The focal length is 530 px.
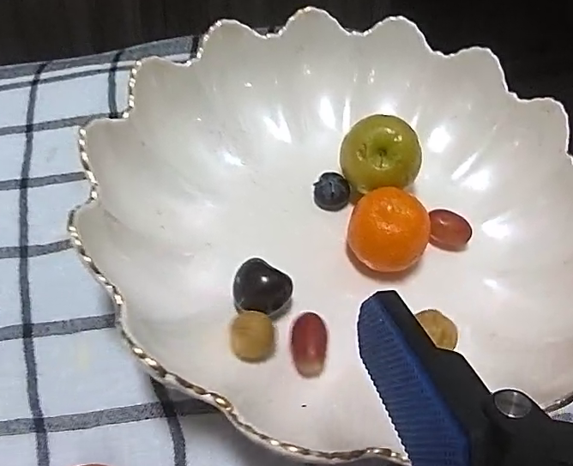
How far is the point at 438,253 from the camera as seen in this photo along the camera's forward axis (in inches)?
11.68

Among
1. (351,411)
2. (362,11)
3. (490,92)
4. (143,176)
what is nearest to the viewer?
(351,411)

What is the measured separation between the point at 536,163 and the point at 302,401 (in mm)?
196

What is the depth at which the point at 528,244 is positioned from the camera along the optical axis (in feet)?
0.94

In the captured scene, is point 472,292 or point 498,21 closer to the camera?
point 472,292

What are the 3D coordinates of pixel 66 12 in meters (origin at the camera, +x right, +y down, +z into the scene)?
(-0.317, -0.322, 0.673)

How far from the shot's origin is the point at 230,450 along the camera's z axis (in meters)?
0.23

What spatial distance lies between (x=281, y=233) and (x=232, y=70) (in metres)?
0.11

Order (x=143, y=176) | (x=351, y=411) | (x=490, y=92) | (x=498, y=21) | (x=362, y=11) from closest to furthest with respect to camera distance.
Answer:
(x=351, y=411) < (x=143, y=176) < (x=490, y=92) < (x=498, y=21) < (x=362, y=11)

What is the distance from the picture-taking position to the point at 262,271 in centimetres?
25.1

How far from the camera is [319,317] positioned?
249mm

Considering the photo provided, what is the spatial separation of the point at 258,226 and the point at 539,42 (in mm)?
514

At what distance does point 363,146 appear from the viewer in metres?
0.29

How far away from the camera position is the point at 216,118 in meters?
0.32

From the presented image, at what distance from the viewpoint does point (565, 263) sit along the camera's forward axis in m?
0.26

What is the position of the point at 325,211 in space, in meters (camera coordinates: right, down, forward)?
(0.023, -0.012, 0.308)

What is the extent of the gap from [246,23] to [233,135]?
1.912 ft

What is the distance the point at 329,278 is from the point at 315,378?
2.33 inches

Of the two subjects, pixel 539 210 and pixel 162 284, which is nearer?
pixel 162 284

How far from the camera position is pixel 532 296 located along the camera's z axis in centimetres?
26.7

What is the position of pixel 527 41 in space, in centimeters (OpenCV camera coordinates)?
(33.2, -23.5, 61.7)

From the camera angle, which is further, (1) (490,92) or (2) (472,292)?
(1) (490,92)

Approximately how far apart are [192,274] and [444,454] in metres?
0.20
